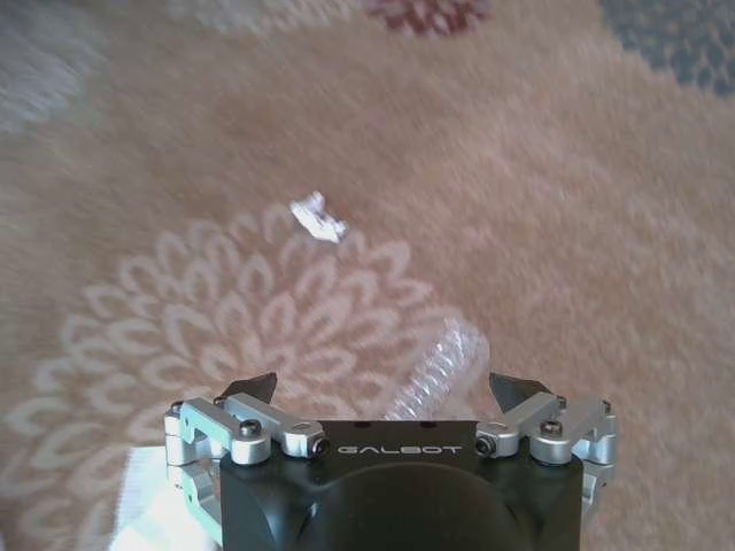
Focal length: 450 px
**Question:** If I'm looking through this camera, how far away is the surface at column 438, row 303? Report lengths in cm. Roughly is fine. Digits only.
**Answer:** 47

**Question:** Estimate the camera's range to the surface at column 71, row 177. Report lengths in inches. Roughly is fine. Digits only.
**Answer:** 22

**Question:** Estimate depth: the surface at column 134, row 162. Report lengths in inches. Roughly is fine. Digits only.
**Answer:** 22

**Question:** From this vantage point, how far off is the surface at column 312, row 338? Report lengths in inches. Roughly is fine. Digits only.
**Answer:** 18

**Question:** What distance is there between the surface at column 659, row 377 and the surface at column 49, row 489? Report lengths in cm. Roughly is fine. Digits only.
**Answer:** 58

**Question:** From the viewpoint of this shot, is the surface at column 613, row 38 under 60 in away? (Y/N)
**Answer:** Y.

